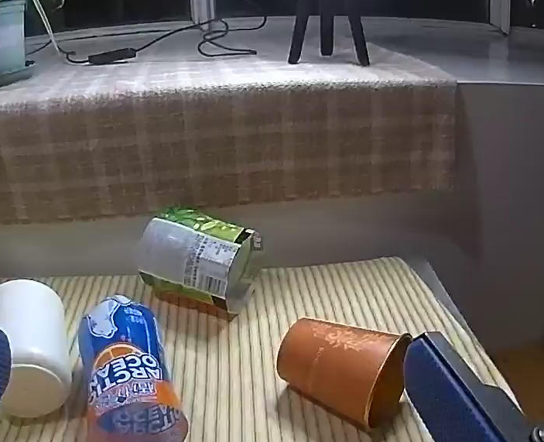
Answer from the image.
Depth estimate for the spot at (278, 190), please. Roughly 50.5 centimetres
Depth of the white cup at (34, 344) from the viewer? Roughly 29.7 centimetres
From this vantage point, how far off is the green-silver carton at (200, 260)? Roughly 41.0 centimetres
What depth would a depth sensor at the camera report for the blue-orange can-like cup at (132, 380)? Roughly 28.2 centimetres
